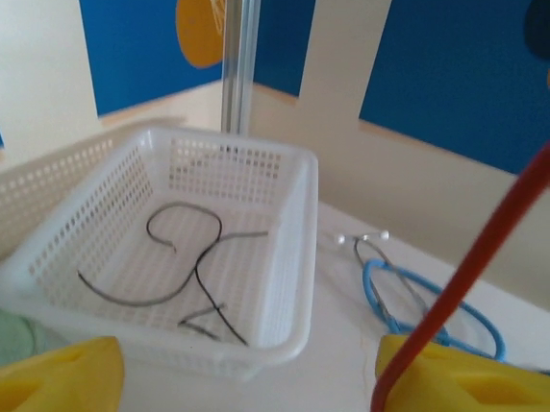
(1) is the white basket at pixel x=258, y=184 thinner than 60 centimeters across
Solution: Yes
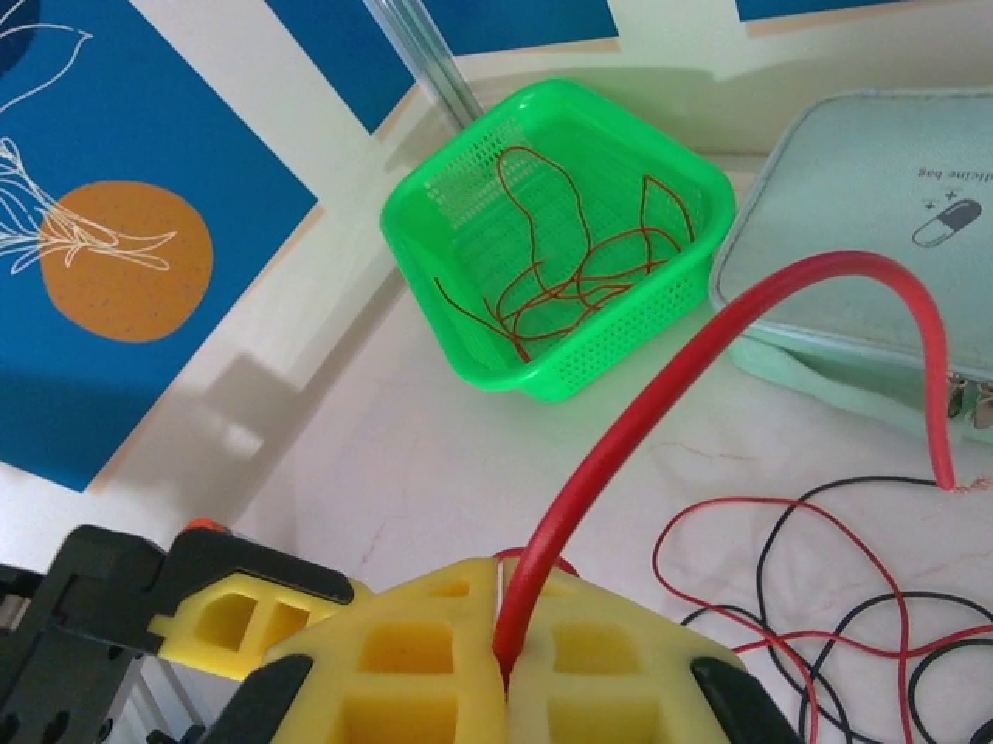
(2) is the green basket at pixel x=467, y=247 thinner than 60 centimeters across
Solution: Yes
